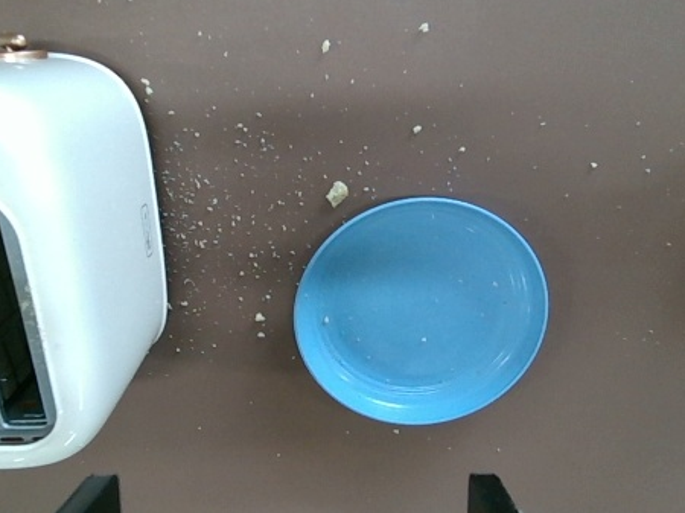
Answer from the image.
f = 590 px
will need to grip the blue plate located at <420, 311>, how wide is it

7.8 inches

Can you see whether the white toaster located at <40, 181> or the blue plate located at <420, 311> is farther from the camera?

the blue plate

